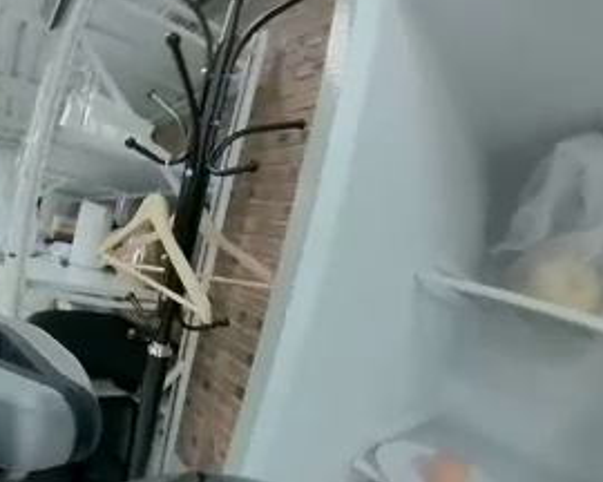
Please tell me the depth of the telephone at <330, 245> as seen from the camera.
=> The camera can't see the telephone from here.
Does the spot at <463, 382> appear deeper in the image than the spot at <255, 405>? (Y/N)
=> Y
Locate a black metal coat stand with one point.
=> <217, 85>
